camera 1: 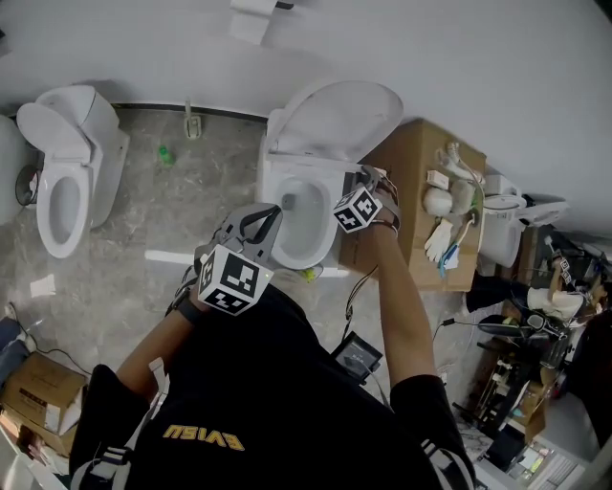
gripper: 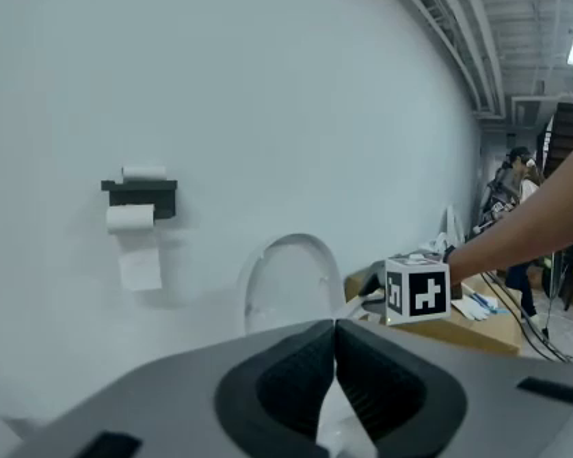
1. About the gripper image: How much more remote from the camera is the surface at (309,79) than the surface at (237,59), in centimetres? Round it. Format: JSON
{"estimate_cm": 14}
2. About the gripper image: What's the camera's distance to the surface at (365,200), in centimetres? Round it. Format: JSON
{"estimate_cm": 94}
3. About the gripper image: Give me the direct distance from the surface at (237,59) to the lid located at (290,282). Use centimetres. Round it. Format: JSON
{"estimate_cm": 66}
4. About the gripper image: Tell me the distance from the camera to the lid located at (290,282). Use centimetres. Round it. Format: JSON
{"estimate_cm": 56}
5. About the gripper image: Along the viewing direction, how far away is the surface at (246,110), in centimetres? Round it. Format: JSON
{"estimate_cm": 57}
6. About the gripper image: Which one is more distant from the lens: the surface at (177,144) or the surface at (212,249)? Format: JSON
{"estimate": "surface at (212,249)"}
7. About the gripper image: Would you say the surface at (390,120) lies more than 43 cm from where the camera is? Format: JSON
{"estimate": true}
